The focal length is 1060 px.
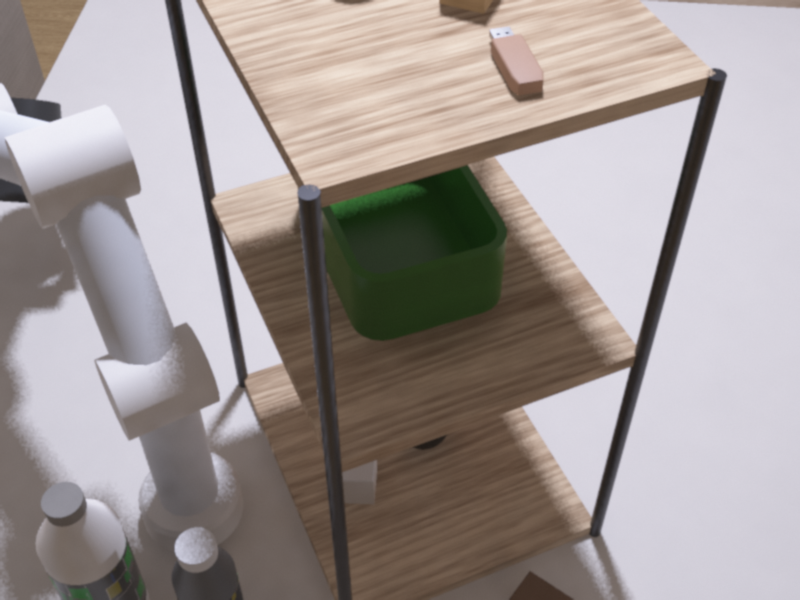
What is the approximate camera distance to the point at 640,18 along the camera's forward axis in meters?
0.613

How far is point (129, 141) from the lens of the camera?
1.307 m

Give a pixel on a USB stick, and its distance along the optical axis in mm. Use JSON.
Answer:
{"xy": [516, 61], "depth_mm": 568}

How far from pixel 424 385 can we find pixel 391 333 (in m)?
0.048

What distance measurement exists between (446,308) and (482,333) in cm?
3.3

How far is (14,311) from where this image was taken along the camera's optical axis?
1122 millimetres

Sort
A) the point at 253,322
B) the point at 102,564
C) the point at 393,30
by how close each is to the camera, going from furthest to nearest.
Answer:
the point at 253,322 → the point at 102,564 → the point at 393,30

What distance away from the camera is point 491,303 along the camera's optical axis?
30.70 inches

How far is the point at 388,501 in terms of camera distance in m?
0.953

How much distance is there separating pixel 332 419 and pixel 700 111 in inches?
11.04

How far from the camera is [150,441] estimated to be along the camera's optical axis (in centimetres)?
83.6

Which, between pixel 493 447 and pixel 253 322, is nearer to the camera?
pixel 493 447

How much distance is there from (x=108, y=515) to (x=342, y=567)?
184mm

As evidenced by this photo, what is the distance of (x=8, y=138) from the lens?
2.423 feet

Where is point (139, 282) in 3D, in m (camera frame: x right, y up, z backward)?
(-0.190, 0.013, -0.775)

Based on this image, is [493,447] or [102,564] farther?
[493,447]

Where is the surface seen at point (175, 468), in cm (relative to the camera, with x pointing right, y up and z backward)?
(-18.3, -13.7, -86.2)

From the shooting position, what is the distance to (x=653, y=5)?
1.503m
